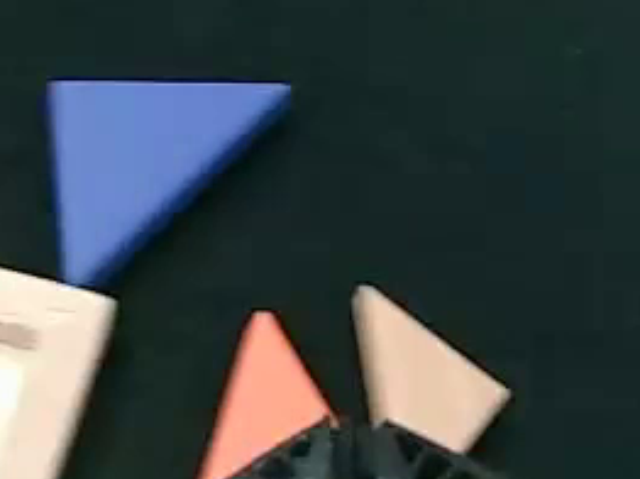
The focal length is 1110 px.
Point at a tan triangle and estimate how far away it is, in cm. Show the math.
Pixel: (426, 372)
Edges: (357, 341), (479, 435)
Span in pixels = sqrt((479 - 357)^2 + (435 - 341)^2) = 154 px
Physical span: about 2.9 cm
Distance from the camera = focal length * physical span / span in pixels = 1110 * 2.9 / 154 = 20.9 cm
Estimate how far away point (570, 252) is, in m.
0.24
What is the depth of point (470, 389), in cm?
21.0
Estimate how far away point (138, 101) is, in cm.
21.6
